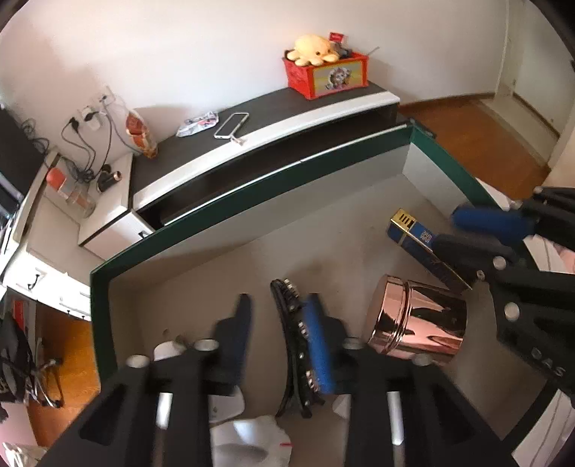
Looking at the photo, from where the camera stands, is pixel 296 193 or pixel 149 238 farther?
pixel 296 193

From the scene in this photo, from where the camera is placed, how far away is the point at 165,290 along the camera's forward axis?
0.167m

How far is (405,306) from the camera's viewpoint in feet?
0.324

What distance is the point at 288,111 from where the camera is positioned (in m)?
0.820

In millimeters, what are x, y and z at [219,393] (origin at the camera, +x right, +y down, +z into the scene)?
(-22, 54, 62)

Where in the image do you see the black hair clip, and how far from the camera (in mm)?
[295,347], 124 mm

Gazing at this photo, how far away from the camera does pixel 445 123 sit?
4.232ft

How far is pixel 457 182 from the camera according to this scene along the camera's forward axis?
13.3cm

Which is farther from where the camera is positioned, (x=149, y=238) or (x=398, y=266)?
(x=398, y=266)

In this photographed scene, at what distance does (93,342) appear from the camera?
9.9 cm

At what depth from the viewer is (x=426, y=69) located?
1.093 m

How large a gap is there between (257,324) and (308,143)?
31.64 inches

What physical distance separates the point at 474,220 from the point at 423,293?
0.193 feet

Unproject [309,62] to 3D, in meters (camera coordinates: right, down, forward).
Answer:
(0.095, -0.664, 0.722)

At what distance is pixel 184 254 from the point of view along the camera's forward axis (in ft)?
0.509

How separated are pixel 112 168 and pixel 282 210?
101.8 centimetres

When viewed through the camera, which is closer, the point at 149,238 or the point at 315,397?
the point at 315,397

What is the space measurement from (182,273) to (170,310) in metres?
0.032
